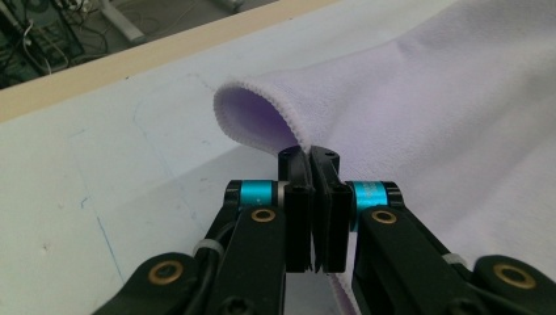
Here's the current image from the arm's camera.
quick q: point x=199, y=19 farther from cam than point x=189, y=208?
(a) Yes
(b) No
a
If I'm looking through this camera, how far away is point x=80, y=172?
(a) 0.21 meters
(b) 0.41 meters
a
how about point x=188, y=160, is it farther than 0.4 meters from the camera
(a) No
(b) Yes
a
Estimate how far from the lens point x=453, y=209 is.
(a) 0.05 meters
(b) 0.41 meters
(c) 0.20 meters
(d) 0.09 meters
c
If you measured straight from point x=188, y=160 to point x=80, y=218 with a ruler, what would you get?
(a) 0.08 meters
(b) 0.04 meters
a
